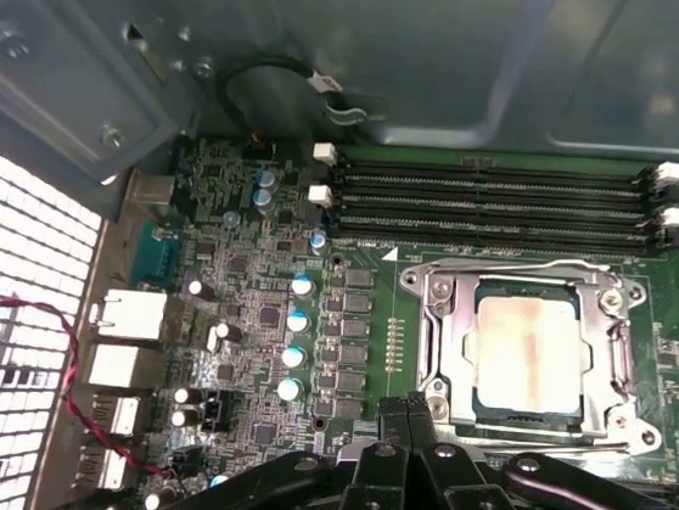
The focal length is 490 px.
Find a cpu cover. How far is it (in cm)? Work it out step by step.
Location: (443, 326)
Opposite edges: (419, 355), (631, 357)
Span in the image = √((631 - 419)² + (357 - 355)²) = 212 px
True span ≈ 8.3 cm
Depth = focal length · true span / span in the image = 490 · 8.3 / 212 = 19.2 cm
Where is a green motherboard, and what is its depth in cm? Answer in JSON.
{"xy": [234, 284], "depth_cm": 20.7}
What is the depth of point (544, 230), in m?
0.210
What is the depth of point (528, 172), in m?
0.218
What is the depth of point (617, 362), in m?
0.188
